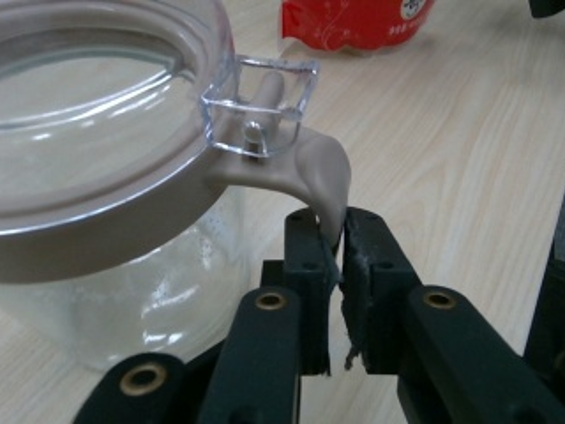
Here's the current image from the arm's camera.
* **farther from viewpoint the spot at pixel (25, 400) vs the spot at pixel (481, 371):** The spot at pixel (25, 400)
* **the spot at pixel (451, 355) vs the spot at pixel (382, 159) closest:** The spot at pixel (451, 355)
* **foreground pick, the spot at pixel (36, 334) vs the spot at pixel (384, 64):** The spot at pixel (36, 334)
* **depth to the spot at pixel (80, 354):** 12.4 centimeters
